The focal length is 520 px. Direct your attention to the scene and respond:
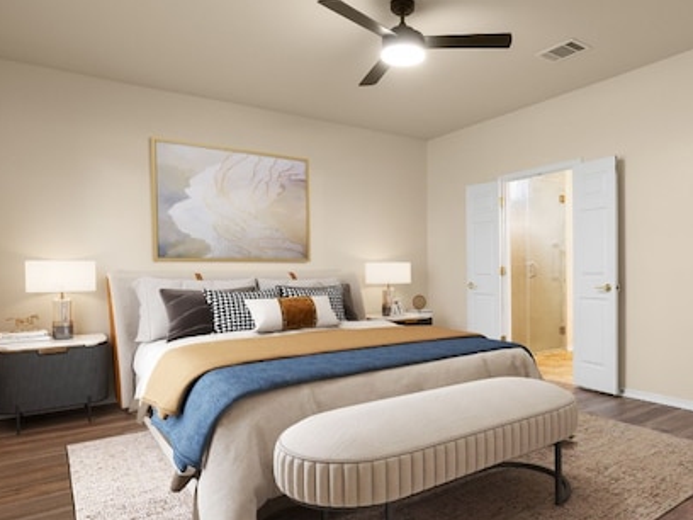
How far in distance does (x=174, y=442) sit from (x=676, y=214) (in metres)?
3.66

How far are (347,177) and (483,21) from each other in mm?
2560

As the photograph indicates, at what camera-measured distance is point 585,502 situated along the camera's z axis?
219 cm

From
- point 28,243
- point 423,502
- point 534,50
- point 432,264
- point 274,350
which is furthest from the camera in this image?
point 432,264

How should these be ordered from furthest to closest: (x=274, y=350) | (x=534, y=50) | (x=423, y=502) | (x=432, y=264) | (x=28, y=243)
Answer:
(x=432, y=264) > (x=28, y=243) > (x=534, y=50) > (x=274, y=350) > (x=423, y=502)

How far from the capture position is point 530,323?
603 centimetres

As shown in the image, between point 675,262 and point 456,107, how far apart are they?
2464mm

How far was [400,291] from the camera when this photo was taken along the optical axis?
5.97 m

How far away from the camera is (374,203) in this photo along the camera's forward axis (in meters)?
5.77

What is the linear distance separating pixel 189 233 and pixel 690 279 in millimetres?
4111

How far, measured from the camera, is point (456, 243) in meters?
5.80

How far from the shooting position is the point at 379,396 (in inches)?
96.2

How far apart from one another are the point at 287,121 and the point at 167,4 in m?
2.06

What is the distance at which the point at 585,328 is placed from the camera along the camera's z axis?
4.23 metres

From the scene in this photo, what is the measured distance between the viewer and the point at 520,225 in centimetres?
602

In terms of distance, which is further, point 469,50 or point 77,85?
point 77,85

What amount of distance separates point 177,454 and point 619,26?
3569 millimetres

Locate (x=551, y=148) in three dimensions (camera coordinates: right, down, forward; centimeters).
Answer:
(192, -104, 462)

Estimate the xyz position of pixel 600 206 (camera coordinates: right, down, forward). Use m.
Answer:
(2.14, -0.45, 4.08)

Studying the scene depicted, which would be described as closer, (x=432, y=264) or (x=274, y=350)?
(x=274, y=350)

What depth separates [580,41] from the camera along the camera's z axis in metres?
3.45

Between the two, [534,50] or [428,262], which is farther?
[428,262]

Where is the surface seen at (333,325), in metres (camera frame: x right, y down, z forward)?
(-0.08, 0.51, 4.09)
